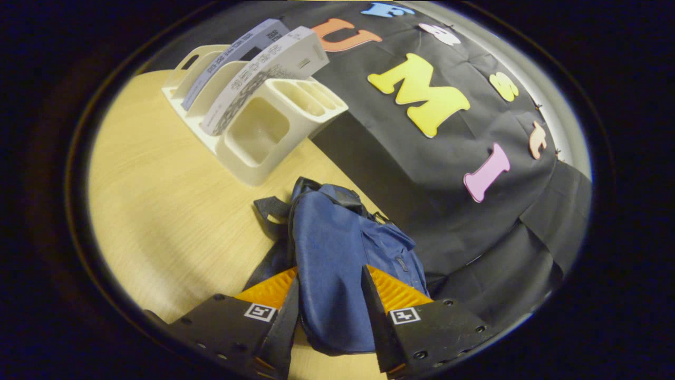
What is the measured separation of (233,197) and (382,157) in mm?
529

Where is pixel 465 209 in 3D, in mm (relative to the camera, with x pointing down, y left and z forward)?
(18, -562, 587)

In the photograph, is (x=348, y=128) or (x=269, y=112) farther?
(x=348, y=128)

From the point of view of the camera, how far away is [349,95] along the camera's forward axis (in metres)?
0.520

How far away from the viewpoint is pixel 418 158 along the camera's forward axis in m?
0.564

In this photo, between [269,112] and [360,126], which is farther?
[360,126]

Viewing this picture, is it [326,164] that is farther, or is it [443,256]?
[443,256]

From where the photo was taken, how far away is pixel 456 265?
669mm

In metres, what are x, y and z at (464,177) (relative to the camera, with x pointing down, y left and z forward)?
(-0.130, -0.515, 0.539)

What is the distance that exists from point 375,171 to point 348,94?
354mm

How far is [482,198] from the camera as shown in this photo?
0.536 meters

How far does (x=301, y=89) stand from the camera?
0.236 metres

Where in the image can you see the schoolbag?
(338, 264)

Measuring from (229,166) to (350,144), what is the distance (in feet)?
1.556

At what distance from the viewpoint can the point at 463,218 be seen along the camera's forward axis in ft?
1.977

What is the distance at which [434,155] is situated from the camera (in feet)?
1.792

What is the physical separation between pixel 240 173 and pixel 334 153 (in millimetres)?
458

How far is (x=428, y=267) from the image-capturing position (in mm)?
721
